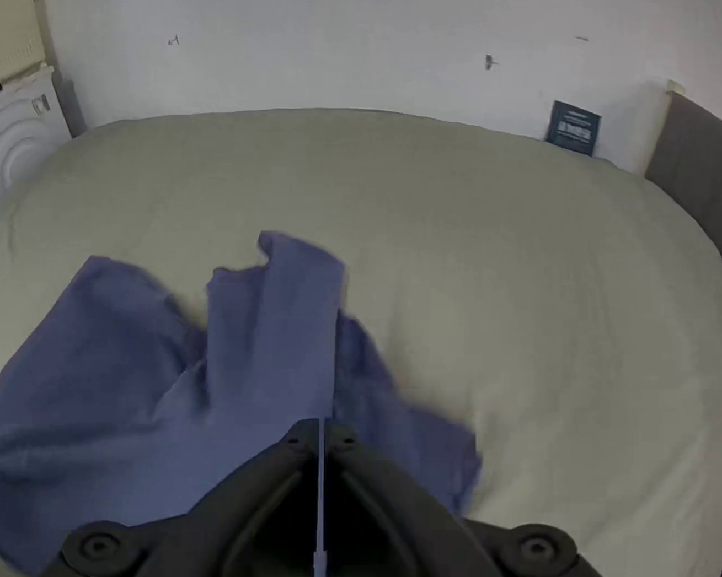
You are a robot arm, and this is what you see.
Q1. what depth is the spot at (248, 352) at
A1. It's roughly 252 mm from the lens.

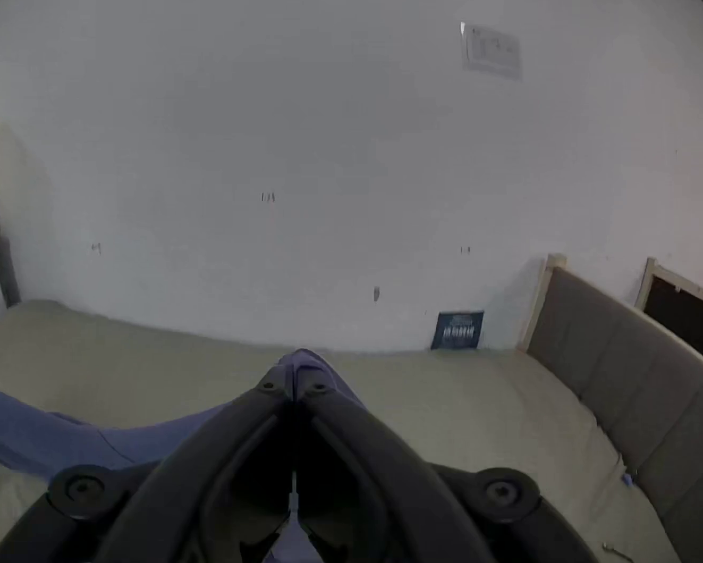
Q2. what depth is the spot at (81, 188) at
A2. It's roughly 715 mm from the lens.

